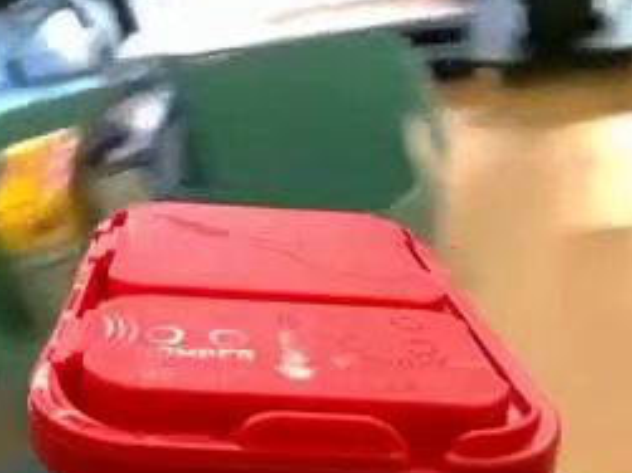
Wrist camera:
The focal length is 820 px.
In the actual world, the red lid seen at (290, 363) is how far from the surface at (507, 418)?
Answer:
Approximately 1.9 centimeters
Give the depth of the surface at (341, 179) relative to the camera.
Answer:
Approximately 53.7 centimeters
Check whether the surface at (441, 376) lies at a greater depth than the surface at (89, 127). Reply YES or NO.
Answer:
NO
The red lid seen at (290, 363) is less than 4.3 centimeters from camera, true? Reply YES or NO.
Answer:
NO
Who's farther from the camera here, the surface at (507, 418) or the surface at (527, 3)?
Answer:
The surface at (527, 3)
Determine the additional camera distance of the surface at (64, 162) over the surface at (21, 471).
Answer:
Approximately 34.3 centimeters
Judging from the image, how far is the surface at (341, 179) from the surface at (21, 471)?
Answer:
Approximately 46.4 centimeters
